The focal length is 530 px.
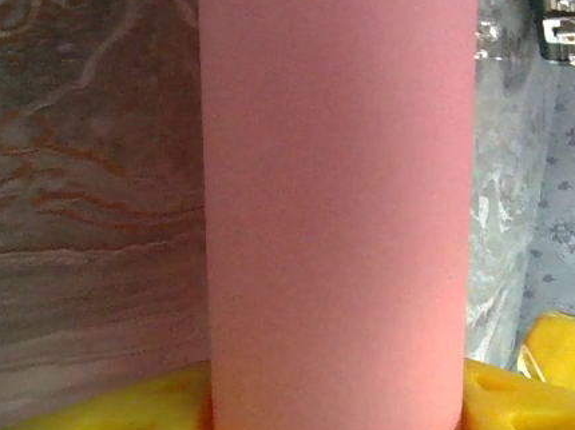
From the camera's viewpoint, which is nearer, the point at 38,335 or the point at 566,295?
the point at 38,335

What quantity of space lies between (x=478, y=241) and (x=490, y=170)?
49 millimetres

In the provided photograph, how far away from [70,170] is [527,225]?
0.492 meters

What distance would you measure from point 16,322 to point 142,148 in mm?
40

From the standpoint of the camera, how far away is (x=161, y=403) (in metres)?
0.076

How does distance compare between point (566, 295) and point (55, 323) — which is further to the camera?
point (566, 295)

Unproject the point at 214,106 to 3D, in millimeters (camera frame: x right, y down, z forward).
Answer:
(-8, -13, 61)

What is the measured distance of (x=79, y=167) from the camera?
9.9 cm

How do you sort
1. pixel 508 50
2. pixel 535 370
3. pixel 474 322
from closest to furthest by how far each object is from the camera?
pixel 535 370, pixel 508 50, pixel 474 322

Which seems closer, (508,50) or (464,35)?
(464,35)

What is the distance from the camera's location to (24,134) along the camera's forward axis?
3.54 inches

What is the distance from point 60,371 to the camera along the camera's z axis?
0.106 metres

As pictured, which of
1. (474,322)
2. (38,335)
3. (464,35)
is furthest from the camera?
(474,322)

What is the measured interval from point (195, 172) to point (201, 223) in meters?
0.013

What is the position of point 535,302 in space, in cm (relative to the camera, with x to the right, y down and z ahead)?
(29.7, 10.5, 61.3)

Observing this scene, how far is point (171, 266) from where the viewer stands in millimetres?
124

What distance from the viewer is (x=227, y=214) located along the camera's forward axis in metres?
0.061

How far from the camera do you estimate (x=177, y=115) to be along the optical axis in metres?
0.116

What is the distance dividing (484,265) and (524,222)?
131 mm

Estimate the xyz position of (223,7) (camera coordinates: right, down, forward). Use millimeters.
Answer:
(-7, -23, 57)

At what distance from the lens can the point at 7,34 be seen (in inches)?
3.31

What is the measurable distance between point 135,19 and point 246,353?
71 millimetres

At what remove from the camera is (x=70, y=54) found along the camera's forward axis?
0.305ft
